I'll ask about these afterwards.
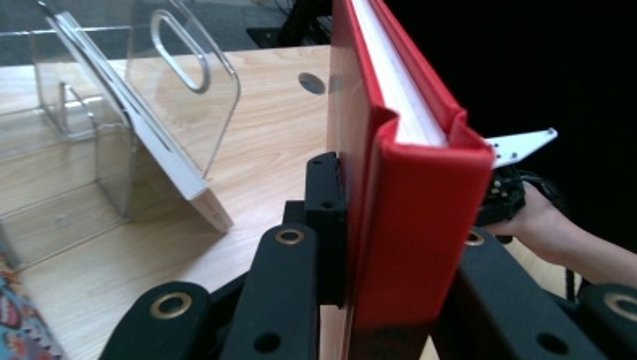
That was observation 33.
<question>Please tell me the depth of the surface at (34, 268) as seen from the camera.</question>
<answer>26.1 cm</answer>
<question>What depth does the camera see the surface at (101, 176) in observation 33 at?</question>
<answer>31.7 cm</answer>
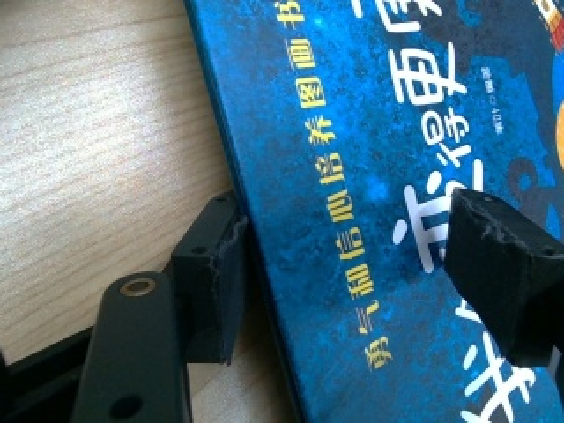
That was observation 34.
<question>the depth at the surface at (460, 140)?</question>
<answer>10.2 cm</answer>
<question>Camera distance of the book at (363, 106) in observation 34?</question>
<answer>9.1 cm</answer>
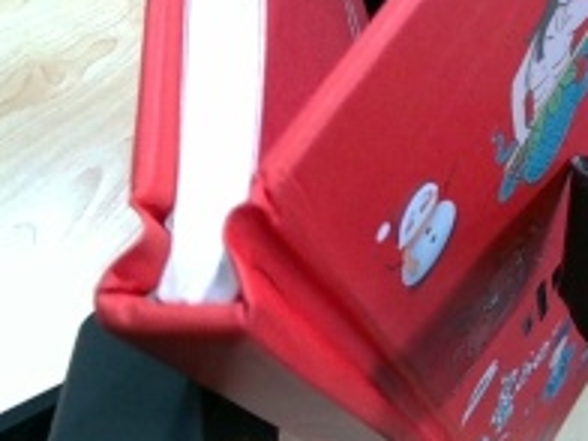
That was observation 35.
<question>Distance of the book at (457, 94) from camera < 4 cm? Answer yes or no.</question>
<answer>No</answer>
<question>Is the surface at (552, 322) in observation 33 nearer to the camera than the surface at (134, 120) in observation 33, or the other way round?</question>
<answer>The surface at (552, 322) in observation 33</answer>
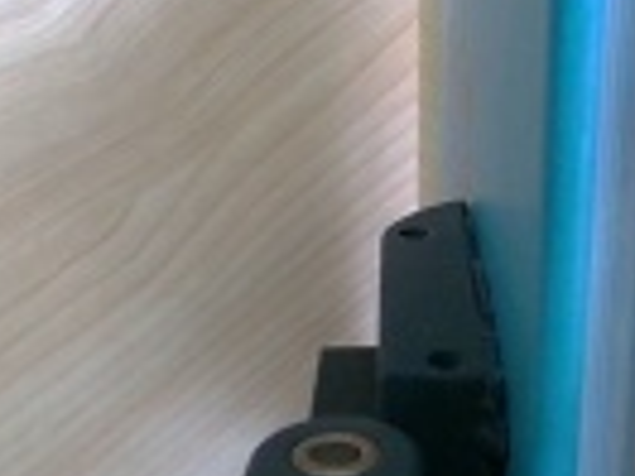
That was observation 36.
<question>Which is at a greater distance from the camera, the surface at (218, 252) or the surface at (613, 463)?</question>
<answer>The surface at (218, 252)</answer>
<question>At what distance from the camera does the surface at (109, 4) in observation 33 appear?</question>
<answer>29.6 cm</answer>
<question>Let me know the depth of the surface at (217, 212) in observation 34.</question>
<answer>8.3 cm</answer>
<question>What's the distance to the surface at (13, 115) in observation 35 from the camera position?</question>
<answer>35.1 cm</answer>
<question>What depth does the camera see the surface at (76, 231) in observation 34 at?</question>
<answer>9.3 cm</answer>
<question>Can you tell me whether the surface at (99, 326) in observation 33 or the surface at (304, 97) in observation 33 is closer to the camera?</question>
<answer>The surface at (99, 326) in observation 33</answer>
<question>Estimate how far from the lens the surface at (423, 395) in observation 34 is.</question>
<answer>9.0 cm</answer>
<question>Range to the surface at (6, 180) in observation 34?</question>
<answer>8.8 cm</answer>
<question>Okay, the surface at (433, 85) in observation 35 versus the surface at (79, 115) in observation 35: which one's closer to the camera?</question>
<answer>The surface at (433, 85) in observation 35</answer>
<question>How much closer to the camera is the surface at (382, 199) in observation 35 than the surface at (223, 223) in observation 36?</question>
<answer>27.2 cm</answer>
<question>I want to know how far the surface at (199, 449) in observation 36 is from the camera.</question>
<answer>34.7 cm</answer>
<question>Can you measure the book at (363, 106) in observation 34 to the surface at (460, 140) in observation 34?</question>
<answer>3.2 cm</answer>
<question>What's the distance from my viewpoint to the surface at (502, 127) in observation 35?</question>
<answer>8.2 cm</answer>
